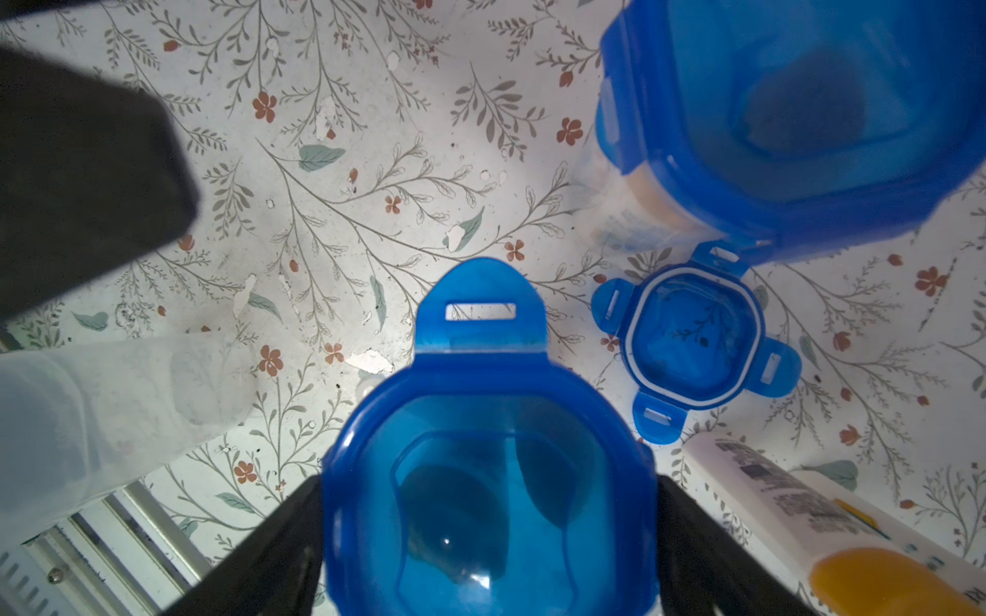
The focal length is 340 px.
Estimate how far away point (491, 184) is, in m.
0.229
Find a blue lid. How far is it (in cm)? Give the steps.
Location: (508, 537)
Edge pixels: (338, 437), (632, 437)
Size in the image = 632 − 338 = 294 px
True size ≈ 7.2 cm
Distance = focal length × true size / size in the image = 340 × 7.2 / 294 = 8.3 cm
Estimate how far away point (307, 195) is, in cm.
23.9
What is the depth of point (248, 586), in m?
0.064
